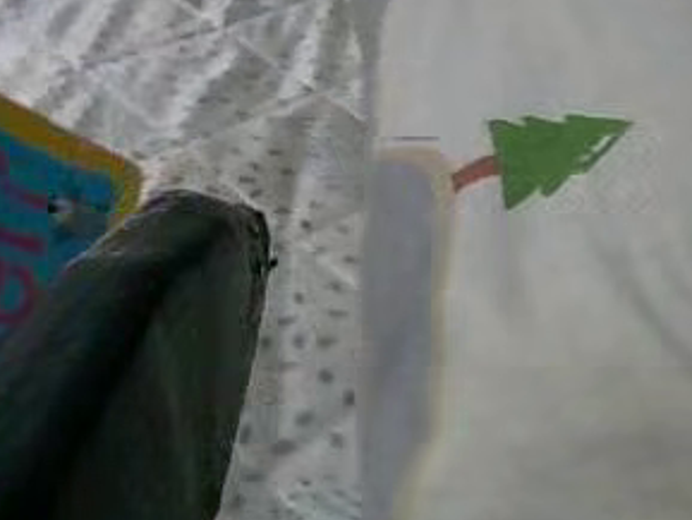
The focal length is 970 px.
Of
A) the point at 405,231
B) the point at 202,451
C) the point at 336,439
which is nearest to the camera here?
the point at 202,451

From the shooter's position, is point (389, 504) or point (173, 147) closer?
point (389, 504)

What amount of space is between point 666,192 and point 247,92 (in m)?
0.35

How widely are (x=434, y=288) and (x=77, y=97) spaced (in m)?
0.35

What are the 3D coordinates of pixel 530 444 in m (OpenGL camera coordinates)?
(0.046, -0.046, -0.245)

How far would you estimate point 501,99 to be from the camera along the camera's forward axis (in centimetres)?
32.9

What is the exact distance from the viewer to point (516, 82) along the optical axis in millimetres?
332

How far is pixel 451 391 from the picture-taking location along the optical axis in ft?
0.87

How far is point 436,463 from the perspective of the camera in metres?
0.26

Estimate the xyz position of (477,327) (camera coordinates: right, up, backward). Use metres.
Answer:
(0.036, -0.018, -0.269)

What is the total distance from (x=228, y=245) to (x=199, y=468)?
2.0cm

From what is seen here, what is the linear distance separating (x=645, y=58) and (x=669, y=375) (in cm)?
12.4

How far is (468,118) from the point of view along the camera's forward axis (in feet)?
1.09

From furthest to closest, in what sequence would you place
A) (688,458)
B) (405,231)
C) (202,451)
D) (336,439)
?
(336,439), (405,231), (688,458), (202,451)

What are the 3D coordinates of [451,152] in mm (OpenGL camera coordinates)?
(35, 36, -325)

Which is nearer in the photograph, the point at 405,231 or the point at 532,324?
the point at 532,324

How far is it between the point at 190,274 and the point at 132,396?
1.4 centimetres

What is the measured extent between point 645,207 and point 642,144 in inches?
1.02

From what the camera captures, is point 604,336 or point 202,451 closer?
point 202,451

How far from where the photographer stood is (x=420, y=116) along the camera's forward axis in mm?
355

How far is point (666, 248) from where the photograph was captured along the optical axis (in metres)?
0.26

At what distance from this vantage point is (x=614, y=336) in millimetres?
250

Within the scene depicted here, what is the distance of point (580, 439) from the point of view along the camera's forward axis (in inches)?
9.45
